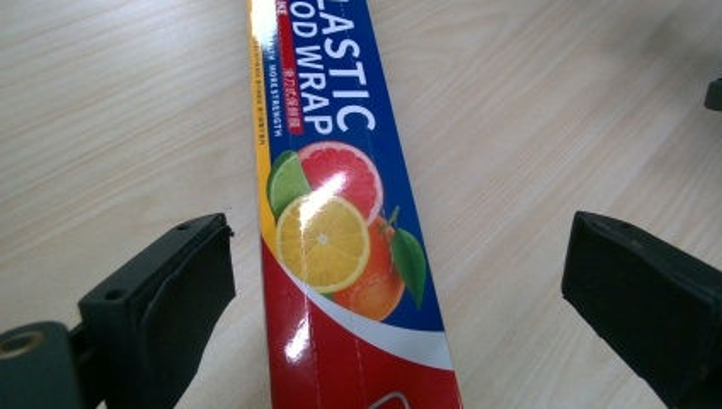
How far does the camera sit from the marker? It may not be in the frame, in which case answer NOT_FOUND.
NOT_FOUND
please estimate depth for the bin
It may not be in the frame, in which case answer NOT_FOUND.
NOT_FOUND
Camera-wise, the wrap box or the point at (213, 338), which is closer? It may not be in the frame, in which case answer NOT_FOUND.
The wrap box.
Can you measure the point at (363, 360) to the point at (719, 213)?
0.231 metres.
